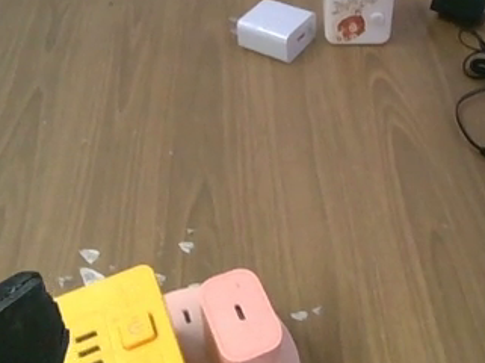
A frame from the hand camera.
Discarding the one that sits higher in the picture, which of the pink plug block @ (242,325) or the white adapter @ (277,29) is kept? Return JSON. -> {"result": "the pink plug block"}
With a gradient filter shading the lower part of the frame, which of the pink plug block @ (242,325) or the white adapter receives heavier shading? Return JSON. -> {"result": "the pink plug block"}
